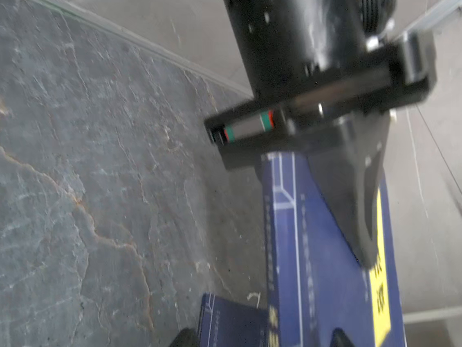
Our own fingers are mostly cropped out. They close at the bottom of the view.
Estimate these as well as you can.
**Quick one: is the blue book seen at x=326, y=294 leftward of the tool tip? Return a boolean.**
false

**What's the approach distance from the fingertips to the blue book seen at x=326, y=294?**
About 17 mm, forward only.

